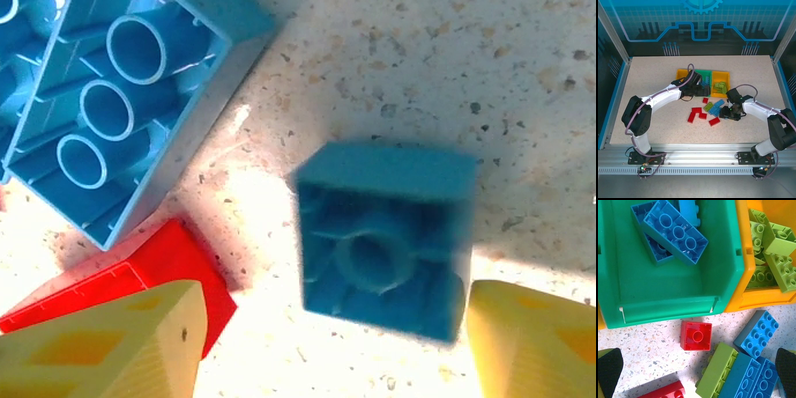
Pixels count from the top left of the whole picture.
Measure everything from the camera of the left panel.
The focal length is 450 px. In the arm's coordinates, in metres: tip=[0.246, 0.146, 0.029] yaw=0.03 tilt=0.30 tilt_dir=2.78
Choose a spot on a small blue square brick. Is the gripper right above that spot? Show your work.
Small blue square brick: at (385, 240)
Spot straight below the gripper: (335, 302)
Offset right in the picture ≈ 0.011 m
Offset up in the picture ≈ 0.019 m
Picture right, in the arm's axes = (cos(yaw), sin(yaw)) = (cos(0.03), sin(0.03)) = (1.000, 0.030)
Picture up, in the arm's axes = (-sin(yaw), cos(yaw)) = (-0.030, 1.000)
Move = offset right × picture right + offset up × picture up = 0.011 × (1.000, 0.030) + 0.019 × (-0.030, 1.000) = (0.010, 0.019) m
Target = tip + move = (0.246, 0.146) + (0.010, 0.019) = (0.256, 0.165) m
Distance to move = √(0.010² + 0.019²) = 0.021 m
Lined up (within 0.02 m)? 0.021 ≥ 0.02, so no
